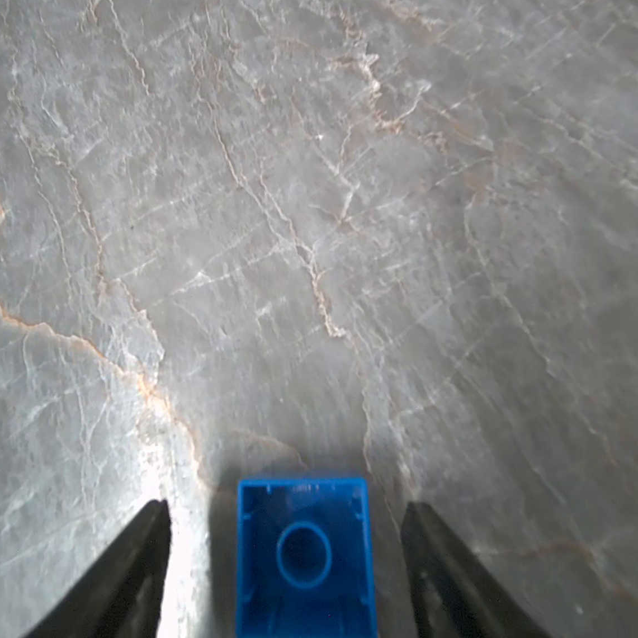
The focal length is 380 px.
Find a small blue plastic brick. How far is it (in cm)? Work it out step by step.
Location: (306, 580)
Endpoints: (237, 558), (371, 558)
Apparent span = 371 - 237 = 134 px
Physical span ≈ 3.1 cm
Distance = focal length * physical span / apparent span = 380 * 3.1 / 134 = 8.8 cm
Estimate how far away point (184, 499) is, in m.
0.114
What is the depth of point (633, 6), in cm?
14.7
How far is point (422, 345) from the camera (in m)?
0.119
